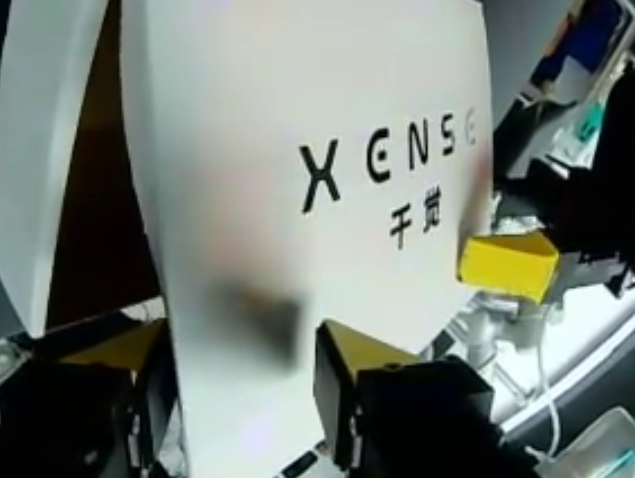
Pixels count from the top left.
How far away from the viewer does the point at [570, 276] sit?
It's roughly 18.1 centimeters from the lens.

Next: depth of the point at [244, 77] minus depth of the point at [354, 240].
Approximately -4.1 centimeters.

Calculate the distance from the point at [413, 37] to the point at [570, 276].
Around 12.0 centimeters, point to point.

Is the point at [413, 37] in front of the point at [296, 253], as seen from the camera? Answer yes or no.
no

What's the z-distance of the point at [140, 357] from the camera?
Maybe 8.7 centimeters.

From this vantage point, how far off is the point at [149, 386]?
About 8.8 centimeters.

